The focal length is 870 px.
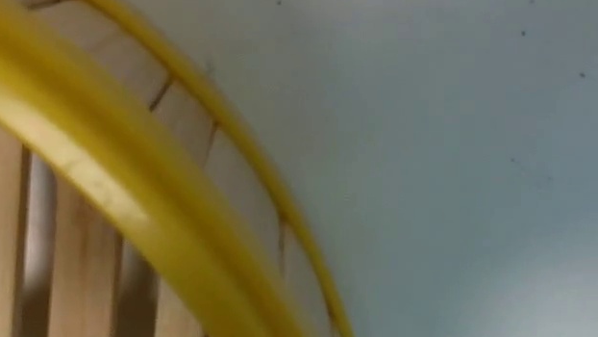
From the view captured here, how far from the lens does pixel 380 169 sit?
14.9cm

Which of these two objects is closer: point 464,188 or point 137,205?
point 137,205

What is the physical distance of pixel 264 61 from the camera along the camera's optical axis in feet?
0.473

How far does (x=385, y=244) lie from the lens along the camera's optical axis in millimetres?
151

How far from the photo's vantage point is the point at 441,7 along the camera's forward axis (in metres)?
0.144

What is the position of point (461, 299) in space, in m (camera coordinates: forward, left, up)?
(0.154, -0.029, -0.024)

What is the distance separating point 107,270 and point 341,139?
4.5 centimetres

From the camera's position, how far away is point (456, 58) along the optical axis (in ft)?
0.478

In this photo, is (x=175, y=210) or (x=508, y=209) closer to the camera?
(x=175, y=210)

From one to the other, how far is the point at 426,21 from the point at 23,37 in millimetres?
75

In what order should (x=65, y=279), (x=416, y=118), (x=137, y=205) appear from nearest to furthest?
(x=137, y=205) → (x=65, y=279) → (x=416, y=118)

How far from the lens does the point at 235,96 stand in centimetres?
14.5

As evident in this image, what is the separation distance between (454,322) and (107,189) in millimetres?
87

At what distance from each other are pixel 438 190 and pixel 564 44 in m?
0.032

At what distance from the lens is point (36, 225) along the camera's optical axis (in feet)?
0.421

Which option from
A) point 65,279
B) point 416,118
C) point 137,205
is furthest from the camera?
point 416,118

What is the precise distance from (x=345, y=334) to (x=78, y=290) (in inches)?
1.86

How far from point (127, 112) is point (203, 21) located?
0.178ft

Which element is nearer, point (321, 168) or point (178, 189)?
point (178, 189)

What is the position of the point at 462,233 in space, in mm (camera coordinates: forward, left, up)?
(152, -29, -11)

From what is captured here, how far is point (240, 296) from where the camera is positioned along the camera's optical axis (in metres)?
0.090

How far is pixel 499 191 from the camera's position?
15.1 cm

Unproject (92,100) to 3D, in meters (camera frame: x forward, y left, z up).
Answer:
(0.089, 0.021, 0.007)
